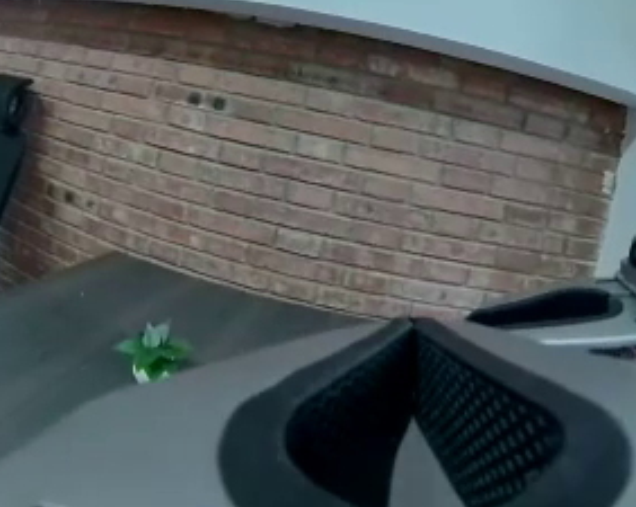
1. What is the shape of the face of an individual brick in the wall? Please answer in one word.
Rectangular
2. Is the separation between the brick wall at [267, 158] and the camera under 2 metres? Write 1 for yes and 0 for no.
1
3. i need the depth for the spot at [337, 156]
About 0.792 metres
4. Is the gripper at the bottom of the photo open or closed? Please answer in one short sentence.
The gripper appears to be closed, with its finger tips meeting.
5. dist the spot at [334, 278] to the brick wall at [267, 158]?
About 0.339 metres
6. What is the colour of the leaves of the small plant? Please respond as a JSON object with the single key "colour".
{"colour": "green"}
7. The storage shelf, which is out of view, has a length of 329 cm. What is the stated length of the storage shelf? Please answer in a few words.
329 cm
